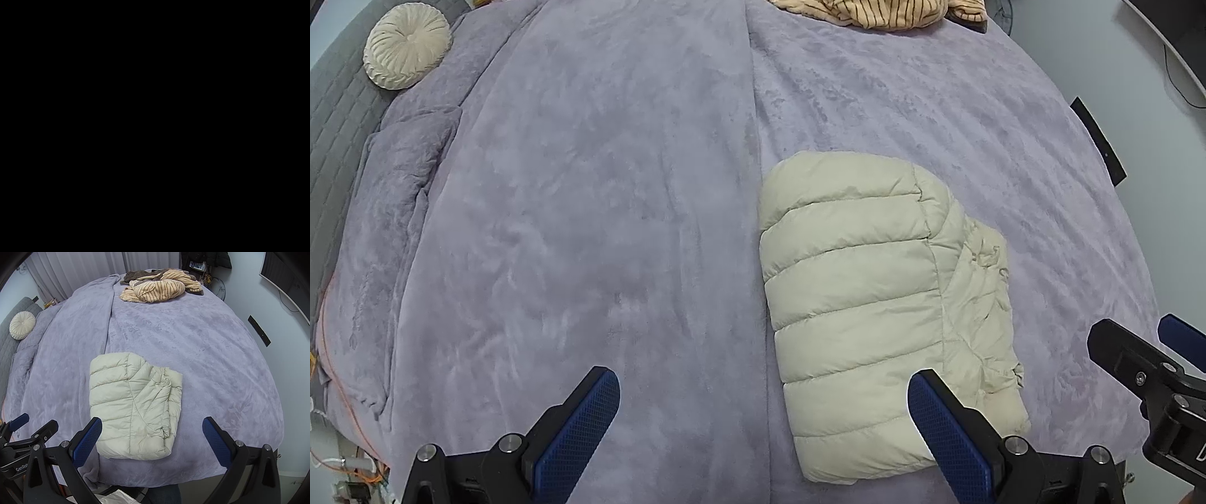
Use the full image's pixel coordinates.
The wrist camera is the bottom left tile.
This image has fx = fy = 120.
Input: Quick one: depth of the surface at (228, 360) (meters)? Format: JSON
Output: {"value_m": 0.393}
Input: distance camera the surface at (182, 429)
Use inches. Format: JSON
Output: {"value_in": 12.7}
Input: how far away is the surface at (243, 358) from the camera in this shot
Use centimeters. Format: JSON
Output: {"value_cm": 38.2}
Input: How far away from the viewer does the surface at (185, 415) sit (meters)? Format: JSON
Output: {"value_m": 0.341}
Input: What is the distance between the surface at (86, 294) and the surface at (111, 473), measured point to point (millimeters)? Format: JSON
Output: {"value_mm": 1312}
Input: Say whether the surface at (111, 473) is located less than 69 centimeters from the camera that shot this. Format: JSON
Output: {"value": true}
